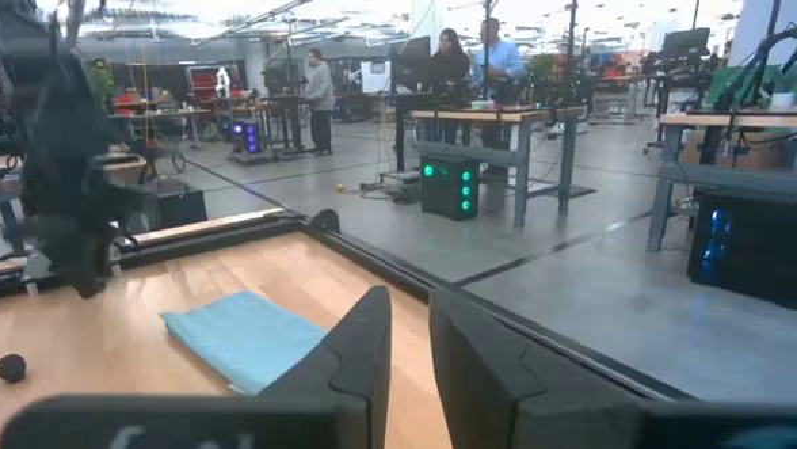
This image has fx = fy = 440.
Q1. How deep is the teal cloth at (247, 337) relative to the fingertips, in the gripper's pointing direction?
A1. 11.6 in.

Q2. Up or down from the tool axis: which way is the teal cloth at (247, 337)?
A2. Down.

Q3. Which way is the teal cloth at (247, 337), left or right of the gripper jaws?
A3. Left.

